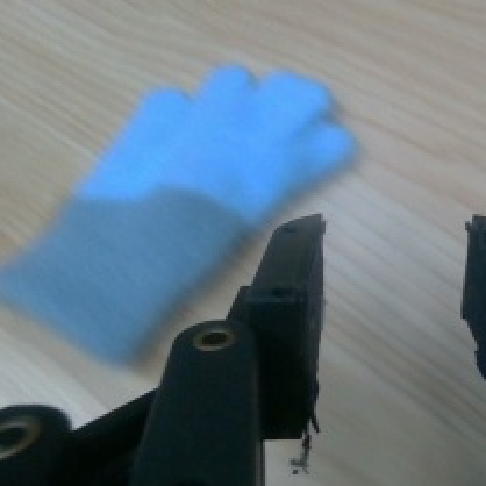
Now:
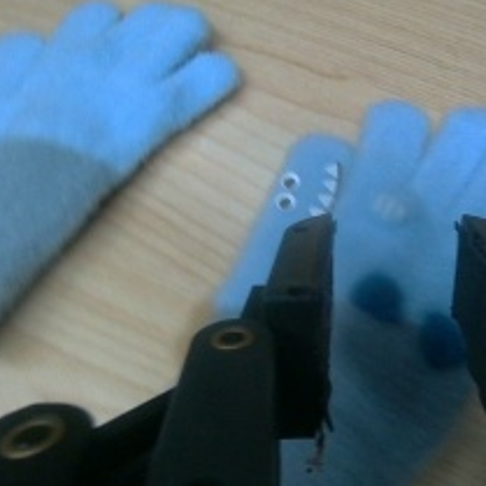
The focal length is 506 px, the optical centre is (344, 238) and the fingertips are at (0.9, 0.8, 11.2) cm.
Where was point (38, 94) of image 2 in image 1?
[182, 146]
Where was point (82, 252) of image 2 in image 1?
[216, 291]
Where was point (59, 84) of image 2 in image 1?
[200, 140]
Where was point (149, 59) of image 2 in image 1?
[279, 123]
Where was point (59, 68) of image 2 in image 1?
[201, 125]
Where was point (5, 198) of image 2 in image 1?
[158, 239]
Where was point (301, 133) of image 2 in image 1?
[405, 203]
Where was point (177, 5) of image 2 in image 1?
[304, 76]
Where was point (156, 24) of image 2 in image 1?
[286, 91]
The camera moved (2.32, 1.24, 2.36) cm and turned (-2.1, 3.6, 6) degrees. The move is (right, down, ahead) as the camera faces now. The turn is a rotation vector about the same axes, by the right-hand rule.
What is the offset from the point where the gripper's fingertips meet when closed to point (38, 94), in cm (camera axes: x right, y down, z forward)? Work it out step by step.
Match in image 1: (182, 146)
Lens distortion: small
Corrected for the turn = (182, 146) rotated by (2.1, -3.6, -6) degrees = (135, 144)
Disparity in x = 135 - 38 = 97 px
Pixels from centre = 135 - 344 = -209 px
Depth = (focal length * move right - pixels from centre * move ahead) / disparity = (506 * 2.32 - (-209) * 2.36) / 97 = (1173.92 - (-493.24)) / 97 = 1667.16 / 97 = 17.2 cm
Right of the camera = (x - centre x) * depth / focal length = (38 - 344) * 17.2 / 506 = -10.4 cm
Down from the camera = (y - centre y) * depth / focal length = (94 - 238) * 17.2 / 506 = -4.9 cm
Offset = (right, down, depth) - fingertips = (-10.4, -4.9, 17.2) - (0.9, 0.8, 11.2) = (-11.3, -5.7, 6.0) cm
Between the fingers? no
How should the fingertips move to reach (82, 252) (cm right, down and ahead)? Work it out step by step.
Match in image 1: (216, 291)
Lens distortion: small
Corrected for the turn = (216, 291) rotated by (2.1, -3.6, -6) degrees = (188, 288)
Disparity in x = 188 - 82 = 106 px
Pixels from centre = 188 - 344 = -156 px
Depth = (focal length * move right - pixels from centre * move ahead) / disparity = (506 * 2.32 - (-156) * 2.36) / 106 = (1173.92 - (-368.16)) / 106 = 1542.08 / 106 = 14.5 cm
Right of the camera = (x - centre x) * depth / focal length = (82 - 344) * 14.5 / 506 = -7.5 cm
Down from the camera = (y - centre y) * depth / focal length = (252 - 238) * 14.5 / 506 = 0.4 cm
Offset = (right, down, depth) - fingertips = (-7.5, 0.4, 14.5) - (0.9, 0.8, 11.2) = (-8.4, -0.4, 3.3) cm
Between the fingers? no
